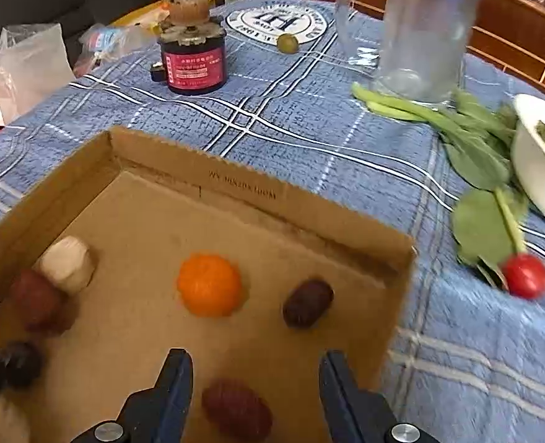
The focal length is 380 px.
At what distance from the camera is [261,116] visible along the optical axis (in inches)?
11.84

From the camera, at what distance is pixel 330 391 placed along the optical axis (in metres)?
0.095

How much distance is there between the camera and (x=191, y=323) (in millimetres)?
183

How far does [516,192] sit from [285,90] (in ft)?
0.712

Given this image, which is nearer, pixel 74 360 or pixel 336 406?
pixel 336 406

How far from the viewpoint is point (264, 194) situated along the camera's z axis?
207mm

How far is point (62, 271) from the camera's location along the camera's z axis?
0.586ft

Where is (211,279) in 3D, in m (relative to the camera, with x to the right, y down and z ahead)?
(-0.028, 0.027, 0.173)

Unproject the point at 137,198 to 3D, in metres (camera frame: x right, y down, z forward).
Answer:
(-0.088, -0.016, 0.237)

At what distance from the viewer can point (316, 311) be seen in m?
0.182

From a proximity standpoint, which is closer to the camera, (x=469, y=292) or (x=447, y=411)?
(x=447, y=411)

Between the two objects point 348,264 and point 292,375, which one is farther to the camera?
point 348,264

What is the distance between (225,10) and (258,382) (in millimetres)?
470

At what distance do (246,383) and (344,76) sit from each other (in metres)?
0.307

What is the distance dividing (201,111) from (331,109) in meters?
0.107

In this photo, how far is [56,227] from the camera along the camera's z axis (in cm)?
21.4

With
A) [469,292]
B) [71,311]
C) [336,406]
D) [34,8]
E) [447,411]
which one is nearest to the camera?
[336,406]

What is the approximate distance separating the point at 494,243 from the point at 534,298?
0.161ft

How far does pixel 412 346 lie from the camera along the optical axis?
0.598 feet

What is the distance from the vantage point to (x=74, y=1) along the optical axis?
2.777 feet

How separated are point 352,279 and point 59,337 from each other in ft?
0.533

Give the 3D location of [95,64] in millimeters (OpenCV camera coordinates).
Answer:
(-414, -386, 787)

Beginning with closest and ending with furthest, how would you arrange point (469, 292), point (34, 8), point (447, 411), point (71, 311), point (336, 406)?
point (336, 406)
point (447, 411)
point (71, 311)
point (469, 292)
point (34, 8)
